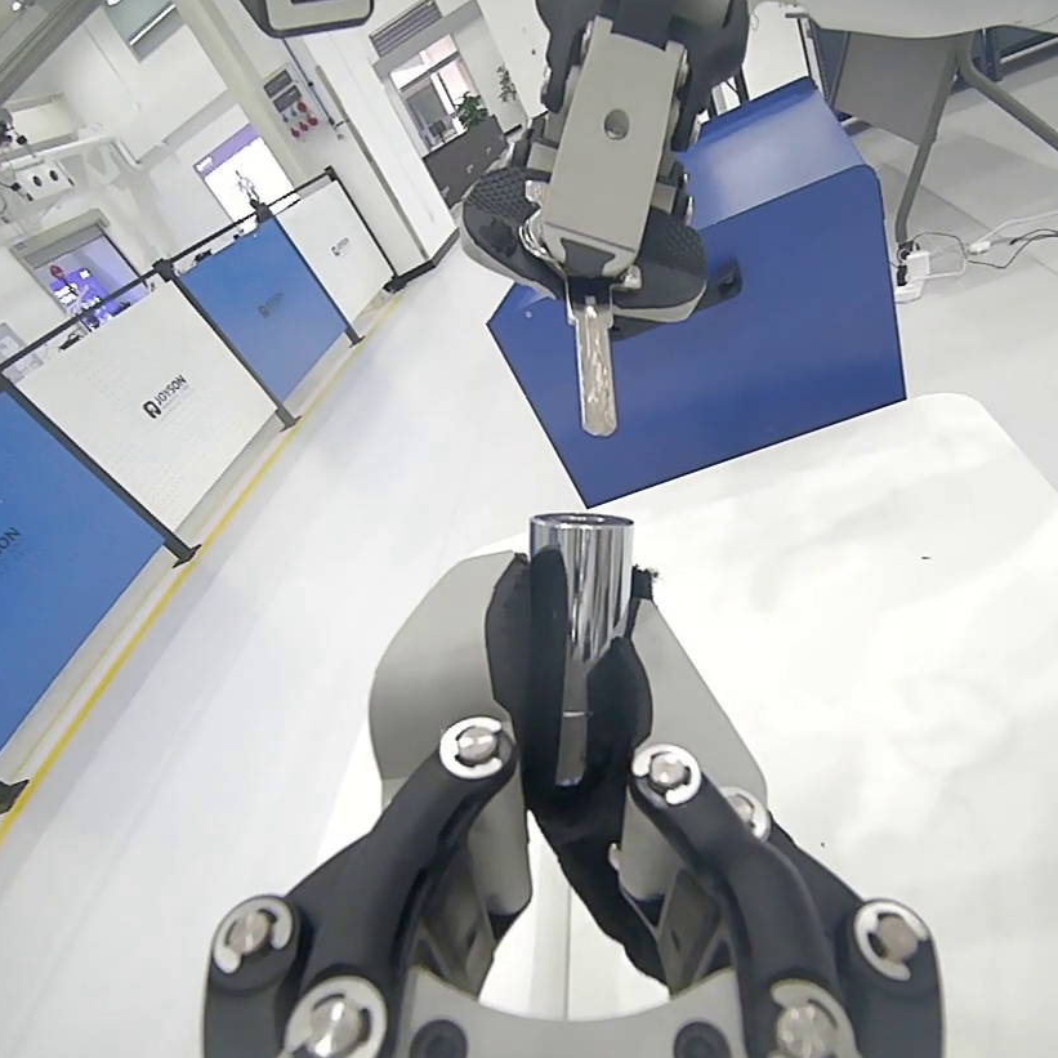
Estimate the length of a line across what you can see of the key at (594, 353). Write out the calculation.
Real span ≈ 3.4 cm
Opposite edges: (588, 282), (601, 435)
Apparent span = sqrt((601 - 588)^2 + (435 - 282)^2) = 154 px
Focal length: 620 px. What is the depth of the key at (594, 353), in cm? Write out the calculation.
Distance from the camera = focal length * real span / apparent span = 620 * 3.4 / 154 = 13.7 cm
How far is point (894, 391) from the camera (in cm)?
65.3
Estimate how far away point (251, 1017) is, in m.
0.063
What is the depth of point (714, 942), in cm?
7.3
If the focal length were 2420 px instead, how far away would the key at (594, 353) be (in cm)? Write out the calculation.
Distance from the camera = focal length * real span / apparent span = 2420 * 3.4 / 154 = 53.4 cm
